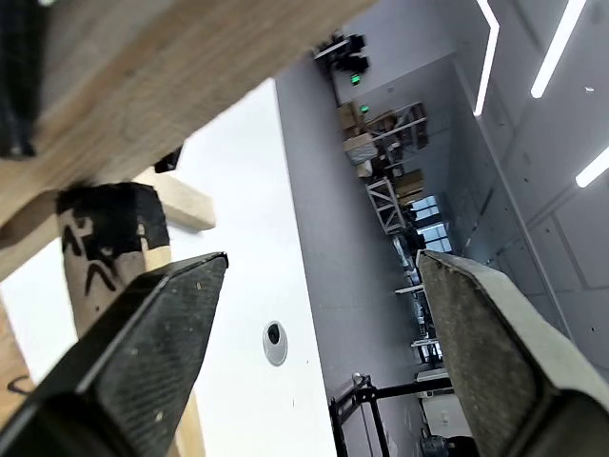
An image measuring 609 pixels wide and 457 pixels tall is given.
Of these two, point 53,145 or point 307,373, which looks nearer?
point 53,145

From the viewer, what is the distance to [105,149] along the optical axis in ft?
0.23

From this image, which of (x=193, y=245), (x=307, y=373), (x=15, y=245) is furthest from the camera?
(x=307, y=373)

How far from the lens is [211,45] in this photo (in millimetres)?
58

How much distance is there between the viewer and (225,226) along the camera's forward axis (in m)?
0.35

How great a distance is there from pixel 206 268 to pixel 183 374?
29mm

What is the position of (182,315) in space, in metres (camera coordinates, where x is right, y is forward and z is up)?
(-0.033, 0.073, -0.018)

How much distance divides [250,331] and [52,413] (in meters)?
0.29

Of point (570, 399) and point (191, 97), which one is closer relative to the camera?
point (570, 399)

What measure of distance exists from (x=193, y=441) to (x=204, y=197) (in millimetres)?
245

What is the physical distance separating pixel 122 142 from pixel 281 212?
424 millimetres

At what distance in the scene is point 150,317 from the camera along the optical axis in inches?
2.40

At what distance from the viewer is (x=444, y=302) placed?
0.270 ft

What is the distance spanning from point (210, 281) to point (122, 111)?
49mm

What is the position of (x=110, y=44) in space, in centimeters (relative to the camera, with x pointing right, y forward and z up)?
(-3.6, 5.1, 3.5)

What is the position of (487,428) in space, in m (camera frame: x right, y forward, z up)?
(0.040, 0.065, -0.042)

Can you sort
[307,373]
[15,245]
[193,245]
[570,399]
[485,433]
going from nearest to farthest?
[570,399]
[485,433]
[15,245]
[193,245]
[307,373]

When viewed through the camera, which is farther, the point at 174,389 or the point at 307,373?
the point at 307,373

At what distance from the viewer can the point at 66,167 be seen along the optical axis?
0.223 feet

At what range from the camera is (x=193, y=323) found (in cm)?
8.0

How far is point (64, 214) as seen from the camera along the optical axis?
0.253 feet

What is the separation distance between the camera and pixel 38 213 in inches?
3.27

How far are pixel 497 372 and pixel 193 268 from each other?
0.251ft
